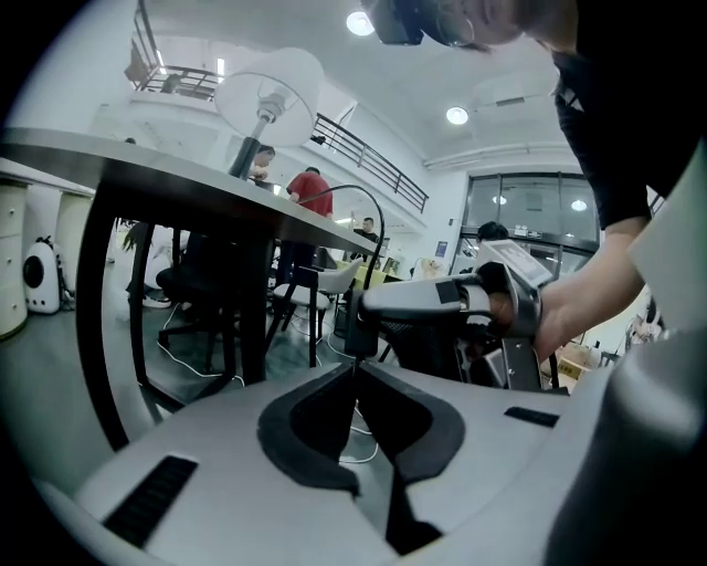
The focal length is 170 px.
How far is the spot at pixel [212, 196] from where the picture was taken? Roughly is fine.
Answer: ~13 centimeters
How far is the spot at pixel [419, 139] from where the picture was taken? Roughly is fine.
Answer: ~377 centimeters
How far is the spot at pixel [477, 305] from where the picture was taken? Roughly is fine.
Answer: ~11 centimeters
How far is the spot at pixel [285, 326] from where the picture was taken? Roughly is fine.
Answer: ~136 centimeters
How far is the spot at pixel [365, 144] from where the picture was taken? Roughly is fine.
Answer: ~326 centimeters
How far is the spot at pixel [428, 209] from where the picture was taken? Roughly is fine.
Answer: ~459 centimeters
